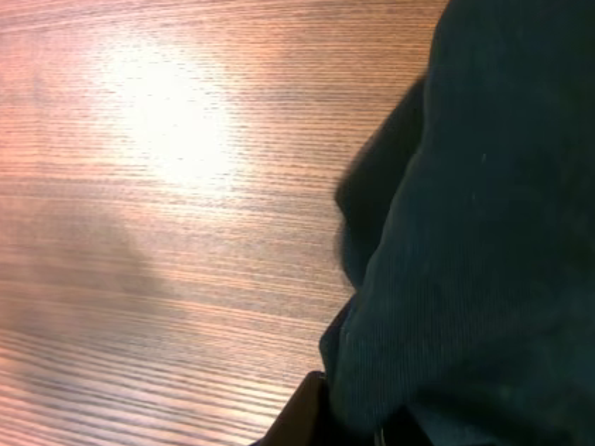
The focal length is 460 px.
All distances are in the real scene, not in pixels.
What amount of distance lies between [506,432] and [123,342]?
0.837ft

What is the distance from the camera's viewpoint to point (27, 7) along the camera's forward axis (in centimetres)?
34.8

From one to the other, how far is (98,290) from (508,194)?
0.280 m

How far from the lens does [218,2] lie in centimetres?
29.6

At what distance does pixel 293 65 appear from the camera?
281mm

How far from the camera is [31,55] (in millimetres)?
349

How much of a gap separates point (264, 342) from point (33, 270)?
18.9 centimetres

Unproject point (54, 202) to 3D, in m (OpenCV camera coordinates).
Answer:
(-0.173, -0.015, 0.349)

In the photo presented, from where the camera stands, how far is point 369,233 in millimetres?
268

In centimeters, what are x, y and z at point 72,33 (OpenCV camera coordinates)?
(-15.5, -13.2, 33.6)

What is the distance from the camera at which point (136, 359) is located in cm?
33.3

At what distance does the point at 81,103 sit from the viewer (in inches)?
13.24

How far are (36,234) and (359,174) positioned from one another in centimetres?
24.6

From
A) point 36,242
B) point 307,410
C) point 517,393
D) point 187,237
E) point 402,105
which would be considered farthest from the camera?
point 36,242

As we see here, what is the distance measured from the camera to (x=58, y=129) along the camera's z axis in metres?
0.344

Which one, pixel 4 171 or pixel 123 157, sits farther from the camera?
pixel 4 171

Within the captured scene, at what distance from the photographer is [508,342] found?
0.210m

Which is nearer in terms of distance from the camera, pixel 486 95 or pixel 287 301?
pixel 486 95

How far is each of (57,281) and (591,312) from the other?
1.141 ft

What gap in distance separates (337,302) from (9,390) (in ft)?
0.901

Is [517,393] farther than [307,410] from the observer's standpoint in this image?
Yes

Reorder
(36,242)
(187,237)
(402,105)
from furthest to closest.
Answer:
(36,242)
(187,237)
(402,105)

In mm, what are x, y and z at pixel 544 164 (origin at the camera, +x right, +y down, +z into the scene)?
(126, -30, 221)
